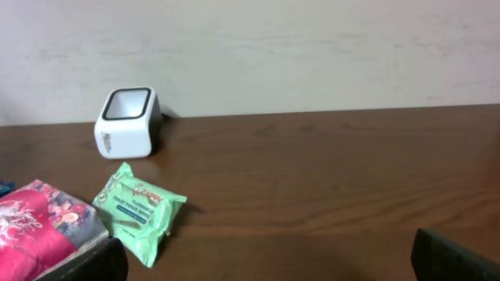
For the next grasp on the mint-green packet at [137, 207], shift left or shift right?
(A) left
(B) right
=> A
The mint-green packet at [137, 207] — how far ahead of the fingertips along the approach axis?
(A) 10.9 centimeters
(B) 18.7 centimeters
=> B
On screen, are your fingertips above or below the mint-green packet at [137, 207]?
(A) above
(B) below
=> B
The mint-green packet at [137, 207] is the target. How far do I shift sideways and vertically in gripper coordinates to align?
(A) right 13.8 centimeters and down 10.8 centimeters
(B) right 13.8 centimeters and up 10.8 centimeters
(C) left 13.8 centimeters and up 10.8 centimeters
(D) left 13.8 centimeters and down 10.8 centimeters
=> D
